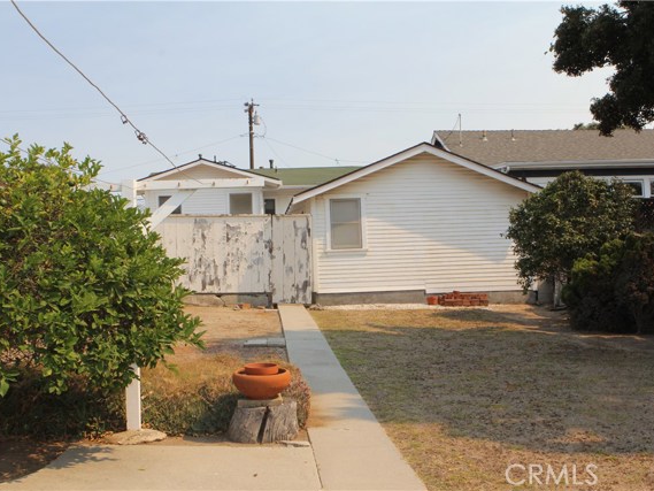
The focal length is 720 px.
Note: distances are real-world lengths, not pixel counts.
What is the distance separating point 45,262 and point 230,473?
2091mm

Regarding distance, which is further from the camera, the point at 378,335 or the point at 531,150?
the point at 531,150

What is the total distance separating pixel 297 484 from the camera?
5.26m

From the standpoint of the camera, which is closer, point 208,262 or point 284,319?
point 284,319

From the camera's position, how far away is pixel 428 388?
844cm

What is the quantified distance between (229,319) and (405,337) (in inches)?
167

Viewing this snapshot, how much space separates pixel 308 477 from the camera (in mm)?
5398

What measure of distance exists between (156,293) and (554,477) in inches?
129

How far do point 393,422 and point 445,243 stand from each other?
38.5 ft

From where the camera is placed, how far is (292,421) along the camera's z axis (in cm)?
638

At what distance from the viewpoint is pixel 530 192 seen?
1829cm

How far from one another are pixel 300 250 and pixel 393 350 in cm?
690

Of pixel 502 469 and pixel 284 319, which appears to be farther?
pixel 284 319

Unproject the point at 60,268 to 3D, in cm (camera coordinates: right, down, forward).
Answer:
(-190, 16, 508)

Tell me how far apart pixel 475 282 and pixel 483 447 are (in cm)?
1249

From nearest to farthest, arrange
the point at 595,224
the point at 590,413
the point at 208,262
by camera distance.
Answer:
the point at 590,413 → the point at 595,224 → the point at 208,262

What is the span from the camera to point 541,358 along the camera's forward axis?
10.2m

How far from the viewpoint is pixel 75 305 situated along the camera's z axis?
16.3 feet

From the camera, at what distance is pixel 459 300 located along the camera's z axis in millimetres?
17821

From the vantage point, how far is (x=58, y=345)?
16.4 ft

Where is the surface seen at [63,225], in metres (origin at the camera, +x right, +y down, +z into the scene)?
(-1.93, -0.14, 5.22)

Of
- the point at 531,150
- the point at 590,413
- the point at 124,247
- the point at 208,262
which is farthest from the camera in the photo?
the point at 531,150

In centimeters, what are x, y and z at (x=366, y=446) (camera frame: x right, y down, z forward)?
(34, 174, 619)
